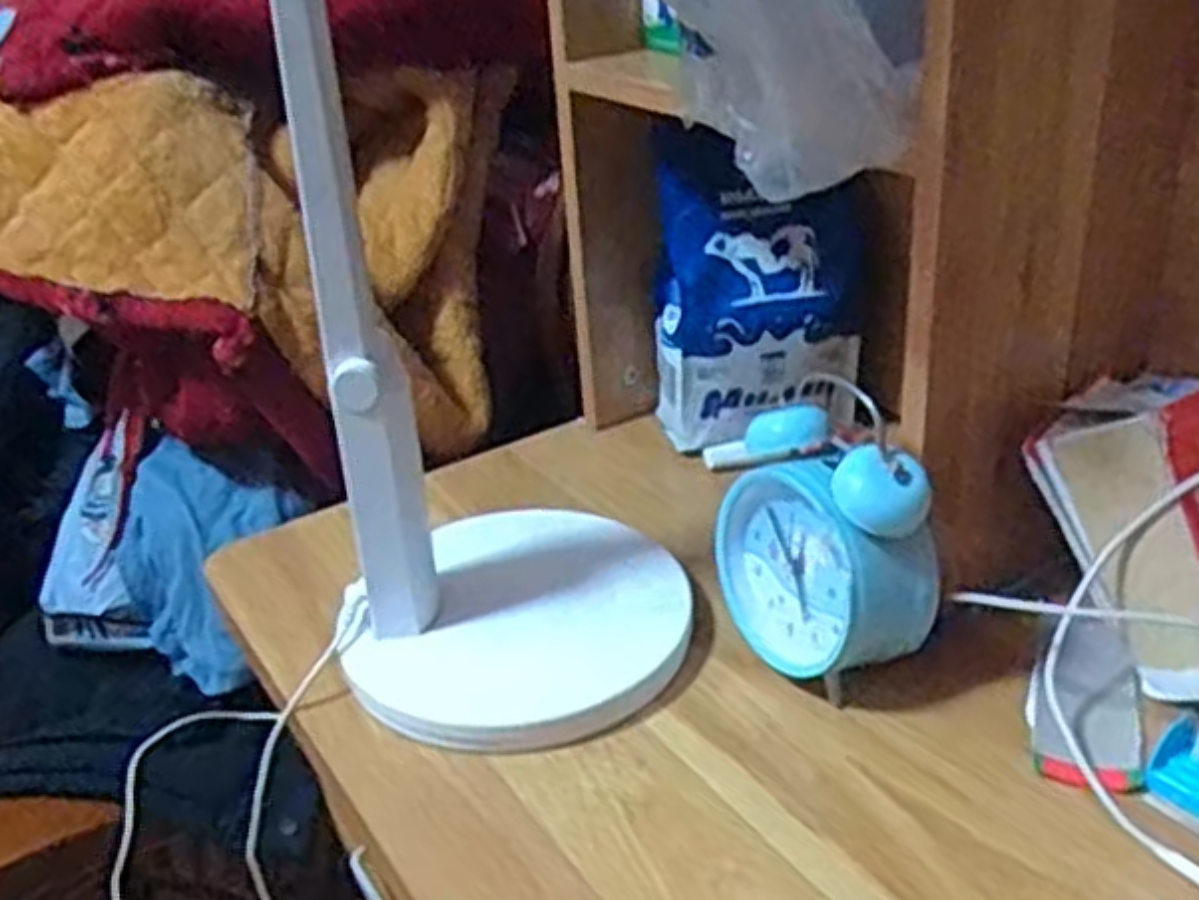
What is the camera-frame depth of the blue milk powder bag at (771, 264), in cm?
80.9
